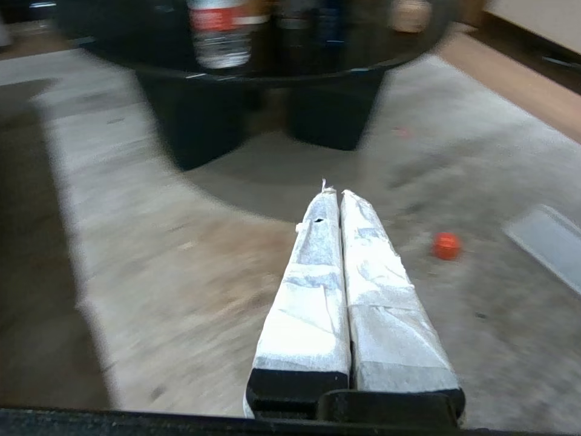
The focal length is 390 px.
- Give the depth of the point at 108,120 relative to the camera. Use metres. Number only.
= 1.289
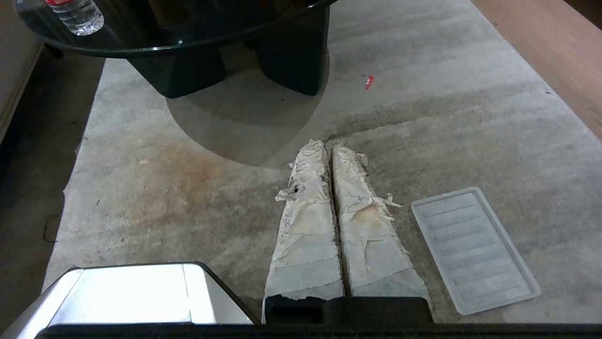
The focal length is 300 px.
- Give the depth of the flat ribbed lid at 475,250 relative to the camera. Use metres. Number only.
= 0.694
